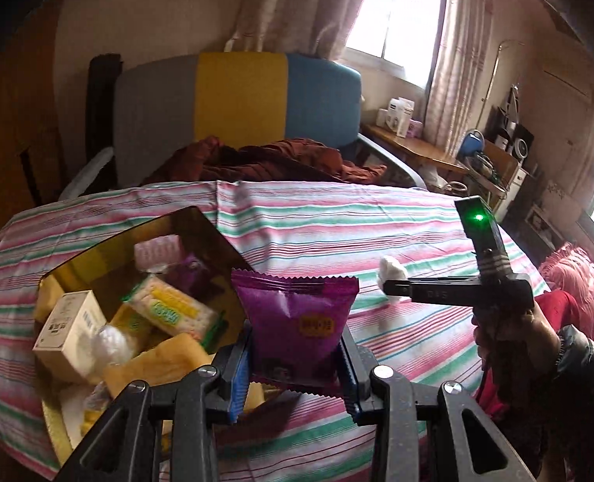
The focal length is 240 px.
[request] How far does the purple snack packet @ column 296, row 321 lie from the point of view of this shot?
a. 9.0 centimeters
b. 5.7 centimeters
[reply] a. 9.0 centimeters
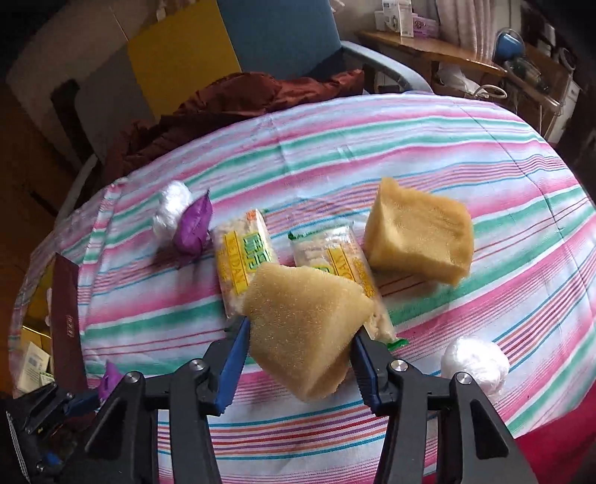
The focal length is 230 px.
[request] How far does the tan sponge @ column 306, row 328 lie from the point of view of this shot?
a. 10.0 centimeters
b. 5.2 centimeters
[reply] a. 10.0 centimeters
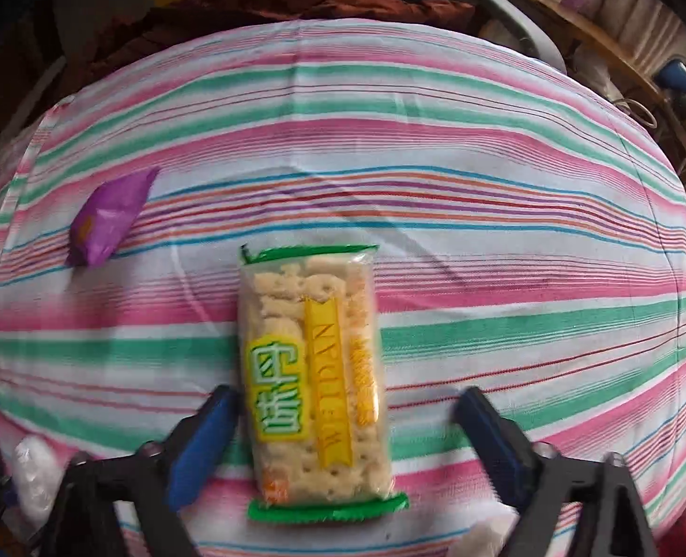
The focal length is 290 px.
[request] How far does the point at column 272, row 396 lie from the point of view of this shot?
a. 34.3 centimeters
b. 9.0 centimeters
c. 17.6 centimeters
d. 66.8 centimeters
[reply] b. 9.0 centimeters
